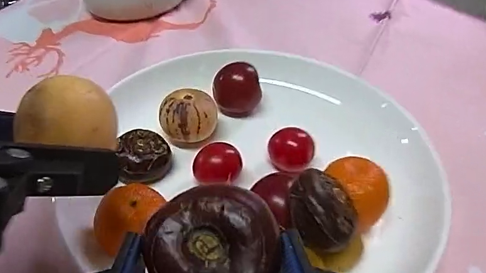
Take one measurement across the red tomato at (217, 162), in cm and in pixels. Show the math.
Actual span: about 3.1 cm
Opposite edges: (193, 162), (242, 162)
Span in the image = 242 - 193 = 49 px
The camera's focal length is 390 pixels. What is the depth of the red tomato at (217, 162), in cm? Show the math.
Depth = focal length * actual span / span in the image = 390 * 3.1 / 49 = 24.7 cm
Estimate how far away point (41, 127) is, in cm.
13.6
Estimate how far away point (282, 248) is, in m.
0.11
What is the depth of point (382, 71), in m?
0.35
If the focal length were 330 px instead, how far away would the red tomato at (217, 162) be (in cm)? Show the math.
Depth = focal length * actual span / span in the image = 330 * 3.1 / 49 = 20.9 cm
